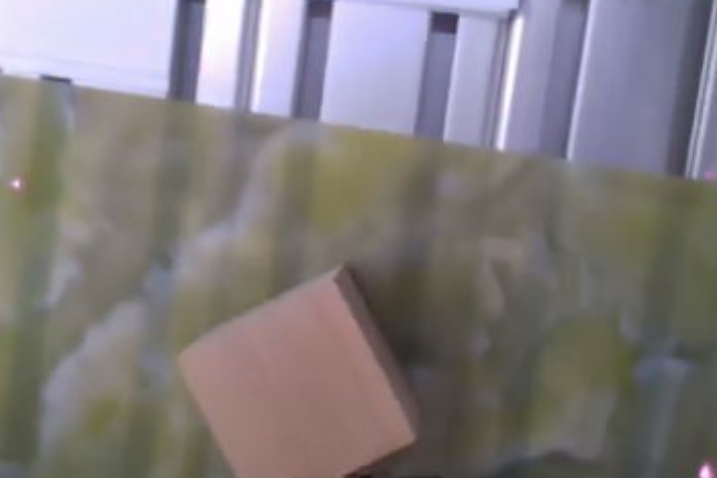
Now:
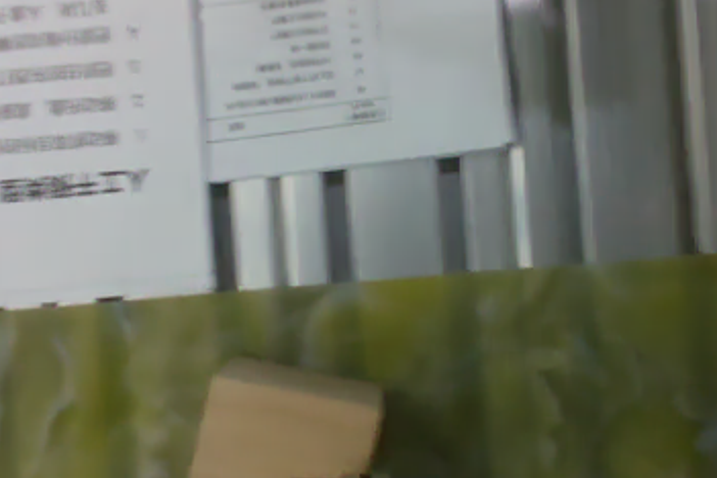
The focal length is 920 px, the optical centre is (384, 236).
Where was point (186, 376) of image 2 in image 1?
[121, 179]
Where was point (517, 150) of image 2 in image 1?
[520, 19]
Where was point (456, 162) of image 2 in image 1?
[453, 19]
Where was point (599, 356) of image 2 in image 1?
[554, 258]
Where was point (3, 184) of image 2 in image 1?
out of view
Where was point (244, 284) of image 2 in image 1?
[199, 97]
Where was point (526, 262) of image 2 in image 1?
[501, 143]
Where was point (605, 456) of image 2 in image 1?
[534, 361]
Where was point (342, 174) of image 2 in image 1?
[329, 3]
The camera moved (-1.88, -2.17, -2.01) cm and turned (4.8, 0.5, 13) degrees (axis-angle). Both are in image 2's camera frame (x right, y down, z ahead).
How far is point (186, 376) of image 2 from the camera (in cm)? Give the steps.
Match in image 1: (121, 179)
Lens distortion: small
Without the rotation = (121, 179) rotated by (-4.8, -0.5, -13) degrees = (115, 317)
Disparity in x = 115 - 186 = -71 px
Pixels from centre = 115 - 384 = -269 px
Depth = (focal length * move right - pixels from centre * move ahead) / disparity = (920 * (-1.88) - (-269) * (-2.01)) / (-71) = (-1729.6 - 540.69) / (-71) = -2270.29 / (-71) = 32.0 cm
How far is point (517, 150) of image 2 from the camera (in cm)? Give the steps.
Match in image 1: (520, 19)
Lens distortion: small
Without the rotation = (520, 19) rotated by (-4.8, -0.5, -13) degrees = (467, 75)
Disparity in y = 75 - 150 = -75 px
Pixels from centre = 75 - 236 = -161 px
Depth = (focal length * move down - pixels from centre * move ahead) / disparity = (920 * (-2.17) - (-161) * (-2.01)) / (-75) = (-1996.4 - 323.61) / (-75) = -2320.01 / (-75) = 30.9 cm
